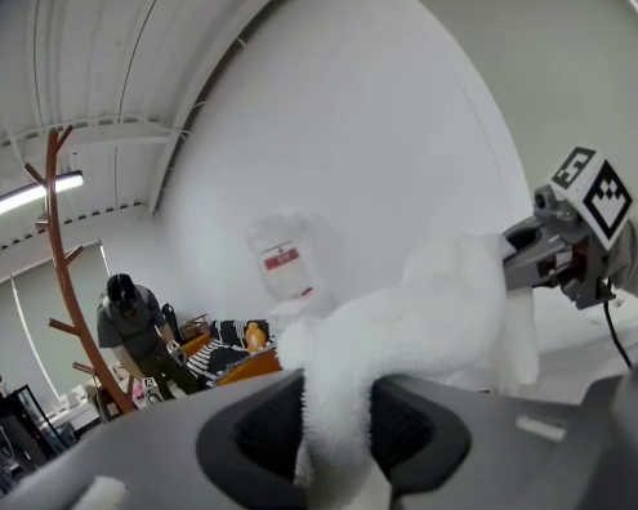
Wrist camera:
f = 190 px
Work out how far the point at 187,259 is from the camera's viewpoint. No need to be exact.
247 cm

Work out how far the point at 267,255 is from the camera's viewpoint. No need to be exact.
98 cm

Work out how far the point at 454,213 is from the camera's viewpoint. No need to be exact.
66 cm

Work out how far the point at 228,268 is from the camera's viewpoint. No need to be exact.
177 cm

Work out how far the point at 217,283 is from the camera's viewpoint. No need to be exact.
204 cm

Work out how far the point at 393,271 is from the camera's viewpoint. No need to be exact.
86 cm

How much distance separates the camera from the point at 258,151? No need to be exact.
116 cm

